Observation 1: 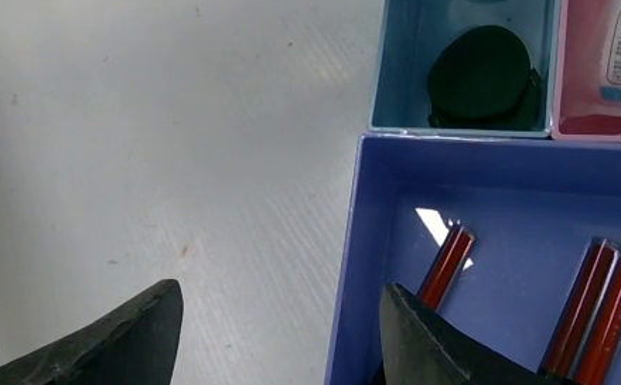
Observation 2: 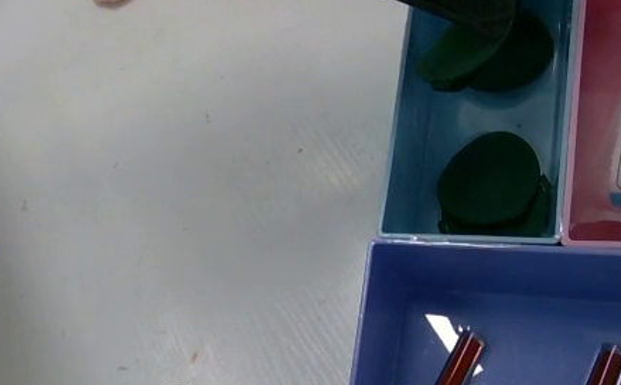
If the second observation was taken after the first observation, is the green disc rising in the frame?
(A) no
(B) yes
A
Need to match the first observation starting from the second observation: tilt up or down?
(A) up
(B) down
B
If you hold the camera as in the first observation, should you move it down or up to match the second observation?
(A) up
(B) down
A
